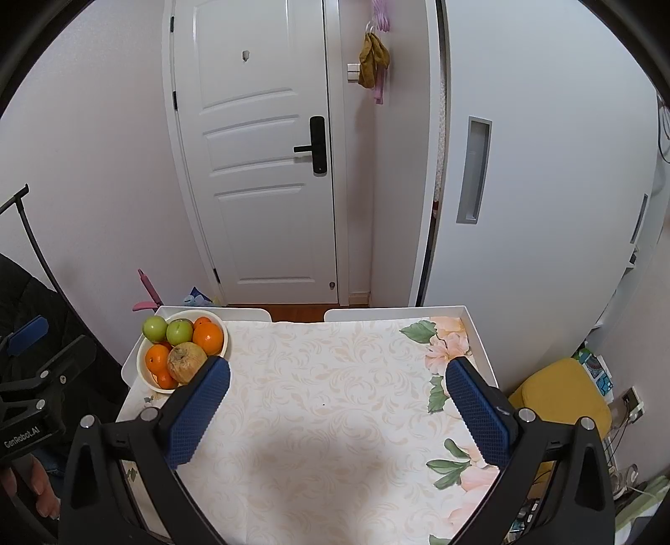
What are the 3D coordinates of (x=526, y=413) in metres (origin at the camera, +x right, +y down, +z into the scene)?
(0.065, 0.044, 0.061)

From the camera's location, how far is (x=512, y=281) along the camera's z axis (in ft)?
1.642

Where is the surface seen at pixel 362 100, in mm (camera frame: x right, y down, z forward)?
(115, -789, 884)

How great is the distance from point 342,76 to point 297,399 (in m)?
1.145

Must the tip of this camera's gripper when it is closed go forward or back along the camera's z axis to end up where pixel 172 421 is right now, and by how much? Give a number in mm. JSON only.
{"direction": "back", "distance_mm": 68}

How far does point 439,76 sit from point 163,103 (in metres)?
1.257

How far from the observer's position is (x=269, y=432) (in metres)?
0.311

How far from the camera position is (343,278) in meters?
1.472

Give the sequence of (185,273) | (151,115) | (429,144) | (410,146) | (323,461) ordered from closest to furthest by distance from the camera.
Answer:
(323,461), (429,144), (410,146), (151,115), (185,273)

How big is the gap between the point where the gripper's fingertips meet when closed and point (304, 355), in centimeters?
30.8

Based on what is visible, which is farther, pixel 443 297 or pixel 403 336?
pixel 443 297

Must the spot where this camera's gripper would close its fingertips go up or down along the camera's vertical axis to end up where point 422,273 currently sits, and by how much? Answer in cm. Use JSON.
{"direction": "up", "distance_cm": 6.2}

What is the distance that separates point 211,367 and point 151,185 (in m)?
1.200

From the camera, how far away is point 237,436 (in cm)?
30.2

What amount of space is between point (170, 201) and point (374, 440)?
1.301 metres

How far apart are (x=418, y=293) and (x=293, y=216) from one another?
0.889 meters

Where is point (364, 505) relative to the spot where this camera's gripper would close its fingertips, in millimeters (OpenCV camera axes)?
(34, 230, 96)

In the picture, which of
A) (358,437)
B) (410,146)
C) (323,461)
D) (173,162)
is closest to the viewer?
(323,461)

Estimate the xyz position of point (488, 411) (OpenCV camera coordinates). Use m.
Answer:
(0.052, 0.043, 0.069)

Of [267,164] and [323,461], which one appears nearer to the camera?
[323,461]

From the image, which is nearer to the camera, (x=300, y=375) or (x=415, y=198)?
(x=300, y=375)

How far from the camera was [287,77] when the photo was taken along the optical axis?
32.04 inches

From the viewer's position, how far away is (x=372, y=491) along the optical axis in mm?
240

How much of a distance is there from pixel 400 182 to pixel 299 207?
29.28 inches

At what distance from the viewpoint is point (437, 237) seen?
0.443 m

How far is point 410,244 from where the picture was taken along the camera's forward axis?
517 mm

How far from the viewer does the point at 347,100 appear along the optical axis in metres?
0.886
